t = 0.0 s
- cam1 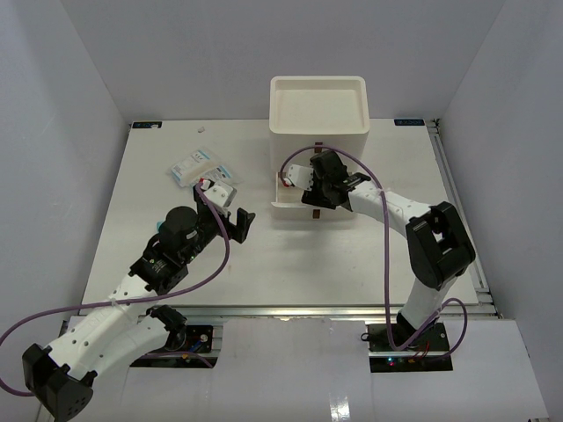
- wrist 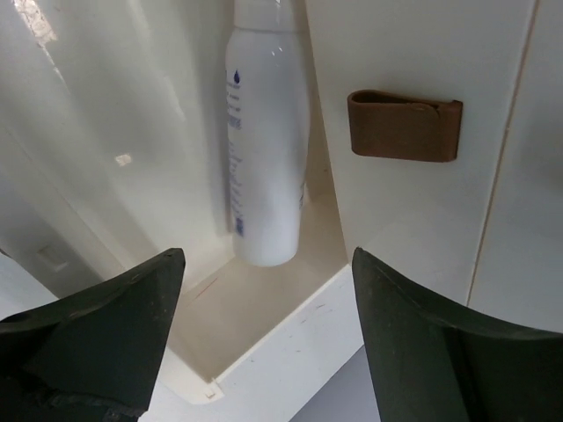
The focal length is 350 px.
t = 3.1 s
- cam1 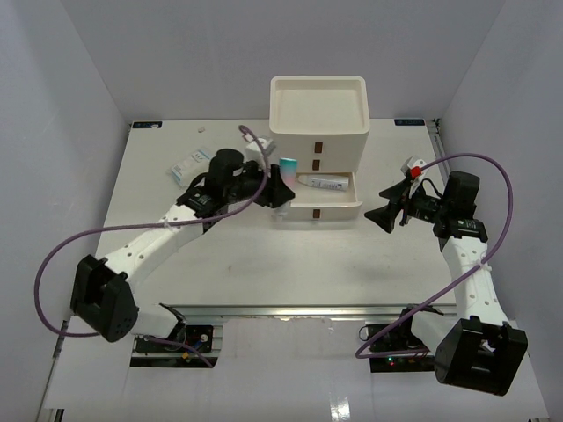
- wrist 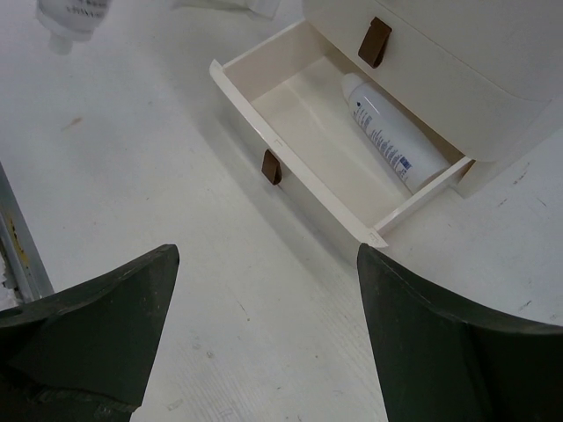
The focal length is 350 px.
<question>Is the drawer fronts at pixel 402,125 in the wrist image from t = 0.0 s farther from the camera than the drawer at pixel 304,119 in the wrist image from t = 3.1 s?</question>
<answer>No.</answer>
